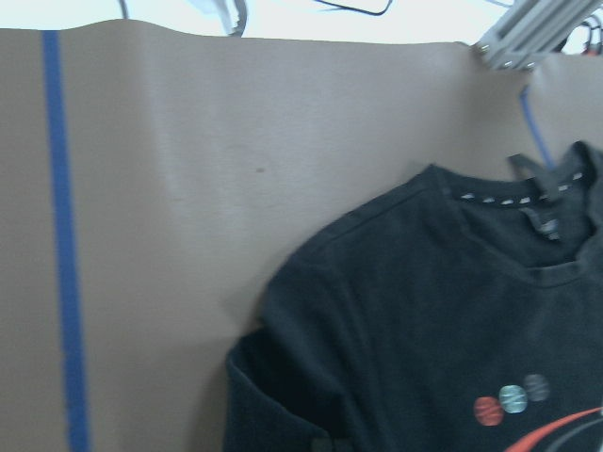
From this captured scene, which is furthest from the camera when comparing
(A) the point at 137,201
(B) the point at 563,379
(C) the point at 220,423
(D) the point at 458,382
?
(B) the point at 563,379

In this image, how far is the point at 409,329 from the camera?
289 mm

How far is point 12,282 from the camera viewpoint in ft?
0.733

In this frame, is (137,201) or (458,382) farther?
(458,382)

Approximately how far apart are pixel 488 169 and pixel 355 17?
298 mm

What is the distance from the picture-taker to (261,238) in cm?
28.0

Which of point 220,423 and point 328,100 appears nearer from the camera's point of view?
point 220,423

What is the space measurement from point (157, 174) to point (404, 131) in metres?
0.200

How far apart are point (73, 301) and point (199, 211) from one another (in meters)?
0.086

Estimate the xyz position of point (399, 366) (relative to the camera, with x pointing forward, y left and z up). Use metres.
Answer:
(0.276, -0.061, -0.087)

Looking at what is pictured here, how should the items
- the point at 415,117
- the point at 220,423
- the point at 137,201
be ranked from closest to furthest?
1. the point at 220,423
2. the point at 137,201
3. the point at 415,117

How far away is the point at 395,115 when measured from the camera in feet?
1.190

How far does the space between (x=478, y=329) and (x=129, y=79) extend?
292 mm

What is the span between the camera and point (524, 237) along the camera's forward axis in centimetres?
35.6

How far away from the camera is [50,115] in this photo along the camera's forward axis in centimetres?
26.4

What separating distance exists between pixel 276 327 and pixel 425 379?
102 millimetres

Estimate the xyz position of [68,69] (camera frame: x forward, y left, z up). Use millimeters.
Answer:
(279, 149, 102)

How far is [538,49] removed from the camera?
0.415 metres

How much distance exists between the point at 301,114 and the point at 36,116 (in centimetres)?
17.4

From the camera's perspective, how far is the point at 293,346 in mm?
259

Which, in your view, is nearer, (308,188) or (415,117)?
(308,188)

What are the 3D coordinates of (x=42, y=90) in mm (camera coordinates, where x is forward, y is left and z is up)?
(268, 159, 85)

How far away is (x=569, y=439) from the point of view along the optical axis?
299 mm
